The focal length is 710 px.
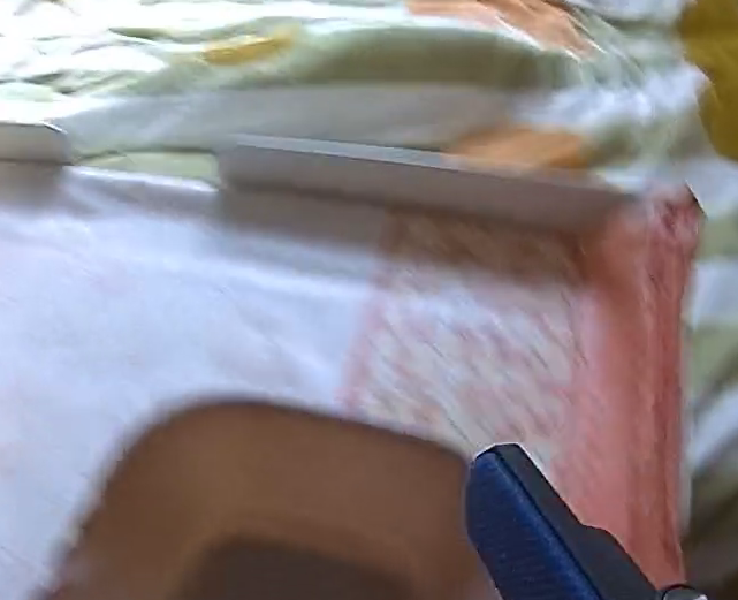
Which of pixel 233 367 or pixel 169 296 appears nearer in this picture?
pixel 233 367

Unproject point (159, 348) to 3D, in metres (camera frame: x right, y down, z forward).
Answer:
(-0.106, 0.025, 0.350)

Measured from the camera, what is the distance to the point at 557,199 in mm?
380

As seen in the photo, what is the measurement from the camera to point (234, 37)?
888 millimetres

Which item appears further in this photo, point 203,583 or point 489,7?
point 489,7

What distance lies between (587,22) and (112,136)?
0.659 metres

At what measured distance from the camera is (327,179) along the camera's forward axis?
404mm

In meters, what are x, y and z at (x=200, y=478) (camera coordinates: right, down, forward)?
(-0.063, 0.070, 0.264)

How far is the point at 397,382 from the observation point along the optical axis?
0.337m

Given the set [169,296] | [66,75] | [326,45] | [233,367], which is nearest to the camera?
[233,367]

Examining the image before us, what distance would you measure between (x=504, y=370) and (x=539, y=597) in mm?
249

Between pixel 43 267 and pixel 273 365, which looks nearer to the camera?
pixel 273 365

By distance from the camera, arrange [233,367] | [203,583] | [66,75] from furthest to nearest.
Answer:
[66,75] > [233,367] > [203,583]

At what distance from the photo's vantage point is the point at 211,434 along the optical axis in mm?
256

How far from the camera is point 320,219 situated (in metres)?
0.405

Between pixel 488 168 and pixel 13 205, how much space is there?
1.000 feet

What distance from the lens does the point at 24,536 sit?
10.90 inches

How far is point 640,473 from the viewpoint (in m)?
0.286

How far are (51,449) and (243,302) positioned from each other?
0.126 m

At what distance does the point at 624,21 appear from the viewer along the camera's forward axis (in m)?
0.903

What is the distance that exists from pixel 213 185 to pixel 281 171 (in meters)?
0.047

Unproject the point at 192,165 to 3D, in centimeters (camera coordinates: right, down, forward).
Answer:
(-18.5, -14.3, 72.3)

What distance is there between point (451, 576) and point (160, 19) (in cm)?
91.8
